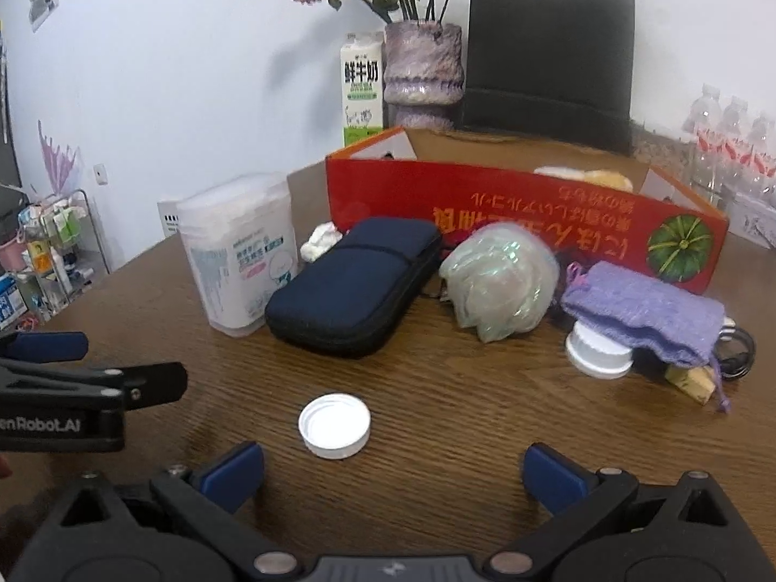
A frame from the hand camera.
### If a grasp were aimed at the exact centre of this view, on which side of the white lid would the gripper close, right or left?
A. right
B. left
B.

### To swap the white bottle cap at [334, 424] and the white lid, which way should someone at the camera slide the white bottle cap at [334, 424], left or right?
A. left
B. right
B.

### From the camera's viewpoint, should the lilac knit pouch be moved left or right to close the sideways gap to the white bottle cap at [334, 424]?
A. left
B. right
A.

### If the camera pans left, will the lilac knit pouch drift toward the middle of the frame?
A. no
B. yes
A.

